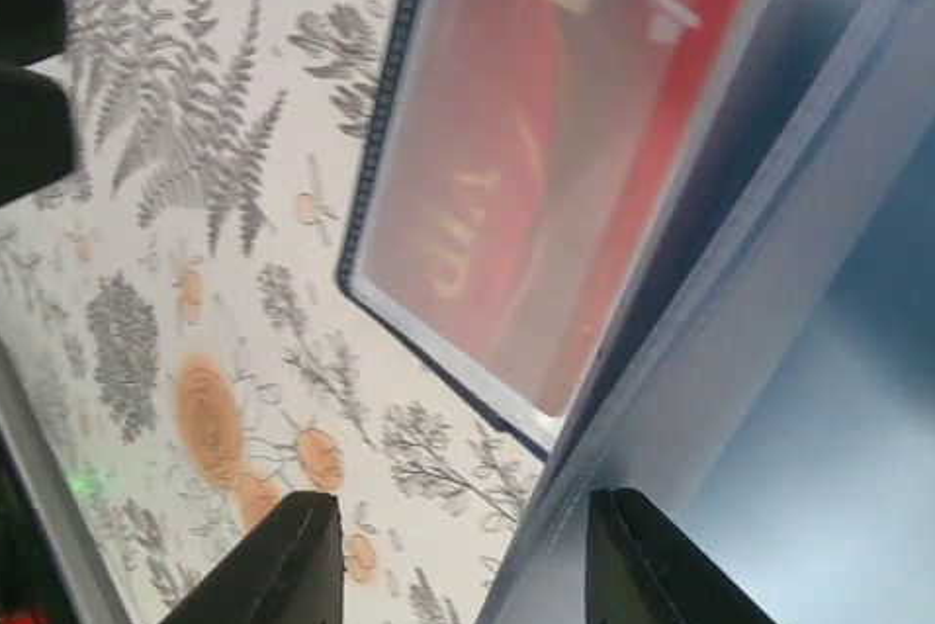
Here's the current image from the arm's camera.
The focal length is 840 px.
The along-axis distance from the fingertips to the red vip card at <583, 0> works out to 7 centimeters.
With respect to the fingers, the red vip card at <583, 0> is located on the right.
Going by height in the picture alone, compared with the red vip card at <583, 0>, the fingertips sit lower.
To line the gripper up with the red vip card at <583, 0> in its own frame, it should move 2 centimeters right and 5 centimeters up.
